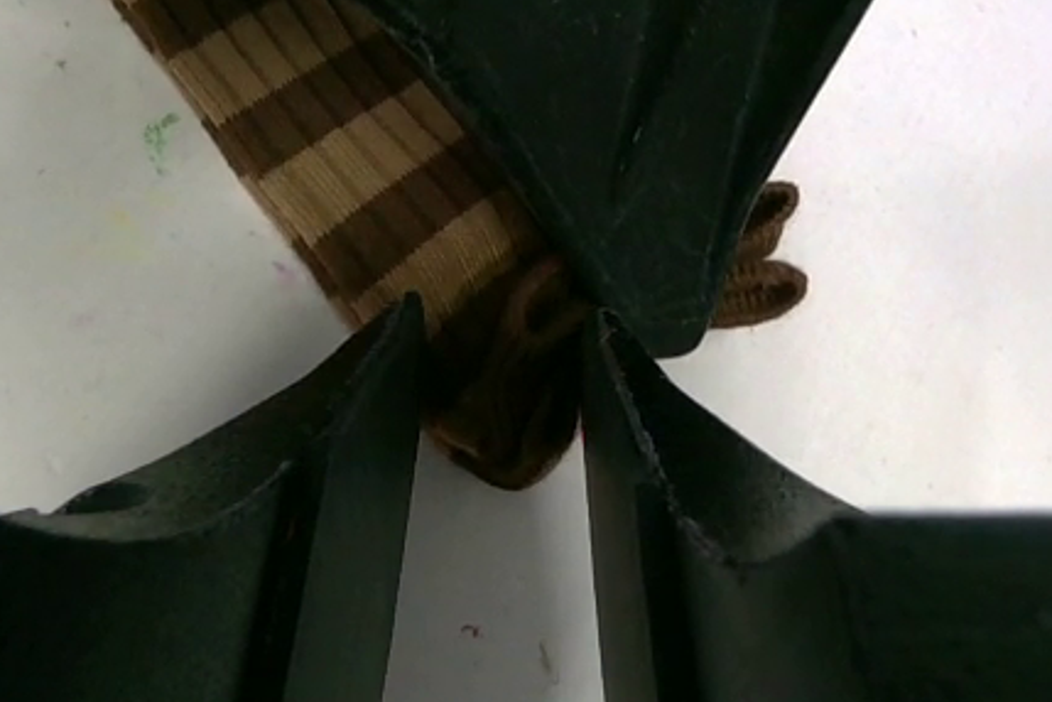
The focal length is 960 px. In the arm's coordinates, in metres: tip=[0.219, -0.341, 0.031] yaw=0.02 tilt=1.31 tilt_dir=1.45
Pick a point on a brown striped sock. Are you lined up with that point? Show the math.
Brown striped sock: at (391, 204)
Where the gripper would land if it went straight down: (470, 344)
Error right in the picture ~ -0.016 m
Error up in the picture ~ 0.021 m
Picture right, in the arm's axes = (cos(yaw), sin(yaw)) = (cos(0.02), sin(0.02)) = (1.000, 0.020)
Picture up, in the arm's axes = (-sin(yaw), cos(yaw)) = (-0.020, 1.000)
Move = error right * picture right + error up * picture up = -0.016 * (1.000, 0.020) + 0.021 * (-0.020, 1.000) = (-0.016, 0.021) m
Goal = tip + move = (0.219, -0.341) + (-0.016, 0.021) = (0.203, -0.320) m
Length of the move = sqrt((-0.016)**2 + 0.021**2) = 0.026 m
Lined up (within 0.02 m)? 0.026 >= 0.02, so no
